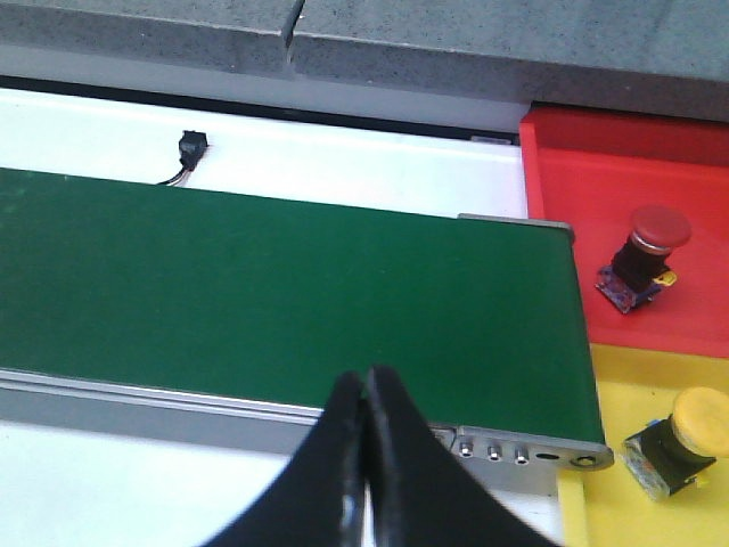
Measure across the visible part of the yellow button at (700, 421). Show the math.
Real size ~ 3.4 cm
Endpoints: (700, 388), (700, 452)
Size in the image = 452 - 388 = 64 px
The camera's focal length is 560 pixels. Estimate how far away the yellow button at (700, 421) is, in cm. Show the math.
Distance = focal length * real size / size in the image = 560 * 3.4 / 64 = 29.8 cm
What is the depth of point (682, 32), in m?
0.506
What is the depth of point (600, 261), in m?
0.453
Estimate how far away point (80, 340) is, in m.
0.311
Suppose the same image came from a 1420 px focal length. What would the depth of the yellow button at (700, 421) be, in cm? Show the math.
Distance = focal length * real size / size in the image = 1420 * 3.4 / 64 = 75.4 cm
